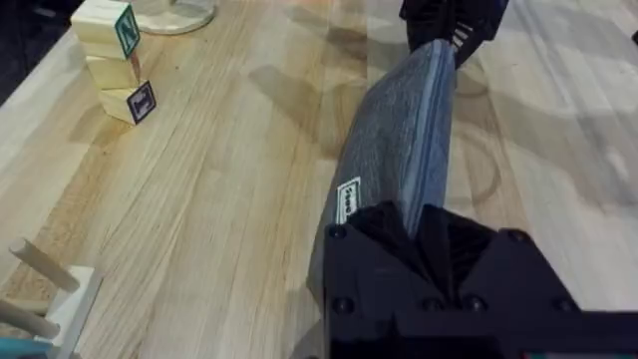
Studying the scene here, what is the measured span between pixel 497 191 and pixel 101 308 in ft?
1.031

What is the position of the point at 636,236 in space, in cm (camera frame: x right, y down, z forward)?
(27.1, 4.5, 30.7)

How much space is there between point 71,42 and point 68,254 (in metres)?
0.240

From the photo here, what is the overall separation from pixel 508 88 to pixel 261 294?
0.352 meters

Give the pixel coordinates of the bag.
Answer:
(400, 150)

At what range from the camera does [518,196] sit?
317 millimetres

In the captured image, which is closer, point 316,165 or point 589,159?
point 316,165

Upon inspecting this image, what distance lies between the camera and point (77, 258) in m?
0.241

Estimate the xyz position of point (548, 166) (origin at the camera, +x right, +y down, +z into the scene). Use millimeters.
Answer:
(220, -16, 343)

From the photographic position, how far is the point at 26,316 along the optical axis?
181mm

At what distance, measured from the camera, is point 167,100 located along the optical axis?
33.5 centimetres

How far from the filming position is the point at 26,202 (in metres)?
0.259

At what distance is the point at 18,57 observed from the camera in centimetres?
148.6

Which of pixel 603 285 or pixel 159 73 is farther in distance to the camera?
pixel 159 73

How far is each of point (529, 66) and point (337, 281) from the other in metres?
0.444

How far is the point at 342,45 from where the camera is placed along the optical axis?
1.368 feet

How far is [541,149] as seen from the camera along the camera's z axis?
0.356m
